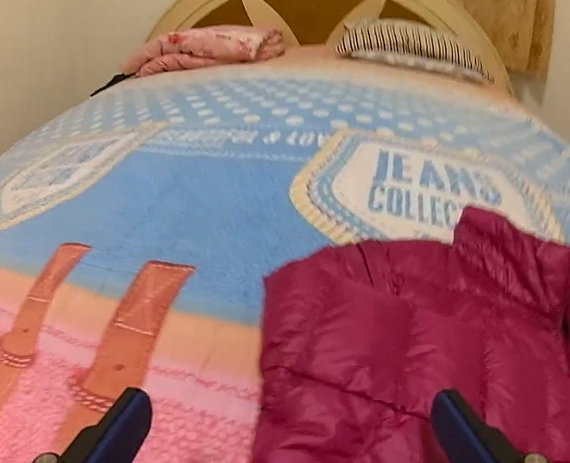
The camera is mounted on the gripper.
Is point [362, 20] or is point [475, 316] the farther one from the camera? Answer: Point [362, 20]
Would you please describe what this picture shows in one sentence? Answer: A puffy magenta garment lies on a bed with a colourful printed cover, with a pillow and a folded pink blanket near the headboard and two gripper tips at the bottom edge.
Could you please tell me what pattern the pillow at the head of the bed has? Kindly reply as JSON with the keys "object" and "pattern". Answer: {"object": "pillow", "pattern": "striped"}
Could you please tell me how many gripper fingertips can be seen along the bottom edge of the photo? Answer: Two fingertips
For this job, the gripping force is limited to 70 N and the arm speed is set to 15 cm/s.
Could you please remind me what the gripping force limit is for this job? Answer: 70 N
Q: distance between the bed seen at [188, 216] and point [362, 20] in centimetres? Answer: ~134.9 cm
Hey, which is nearer the camera, point [526, 137] or the bed seen at [188, 216]? Answer: The bed seen at [188, 216]
